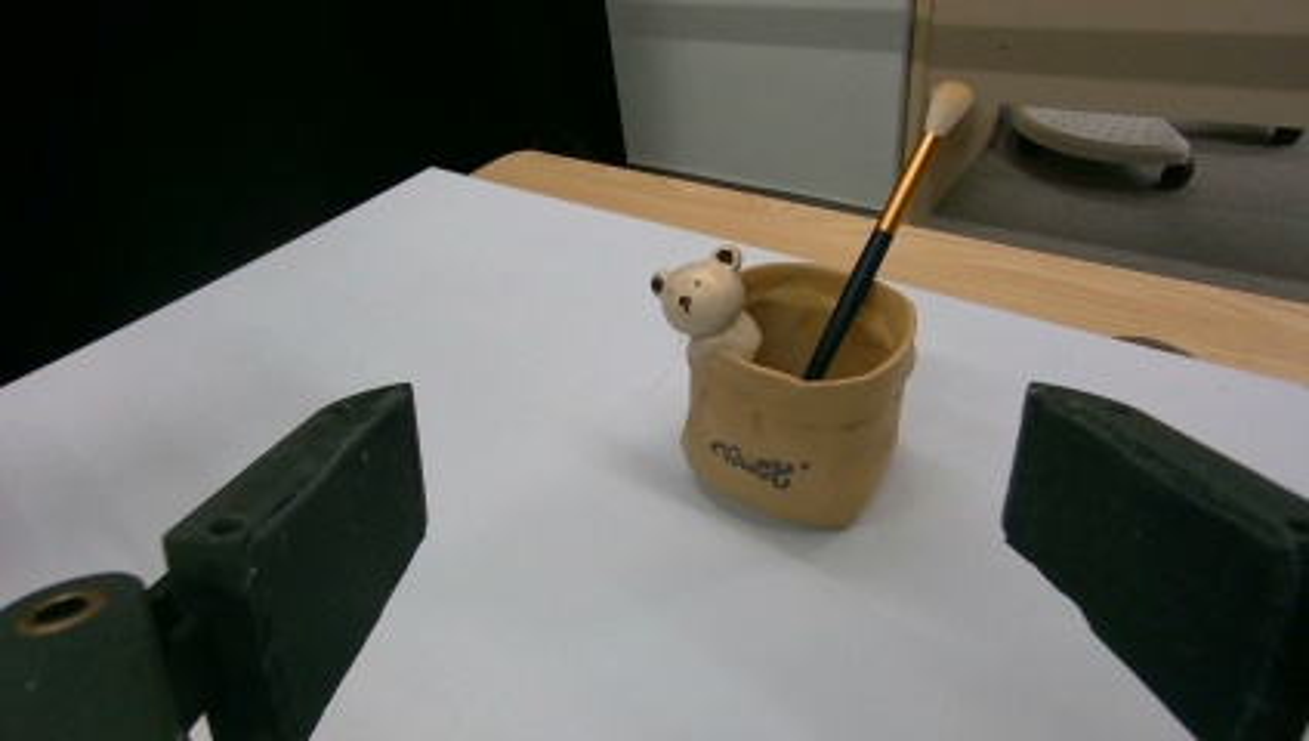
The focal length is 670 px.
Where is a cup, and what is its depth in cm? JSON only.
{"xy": [788, 439], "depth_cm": 22.4}
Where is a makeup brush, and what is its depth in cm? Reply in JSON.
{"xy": [952, 97], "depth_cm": 21.9}
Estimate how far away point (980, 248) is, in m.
0.415
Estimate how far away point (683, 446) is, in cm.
27.3
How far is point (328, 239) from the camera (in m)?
0.520
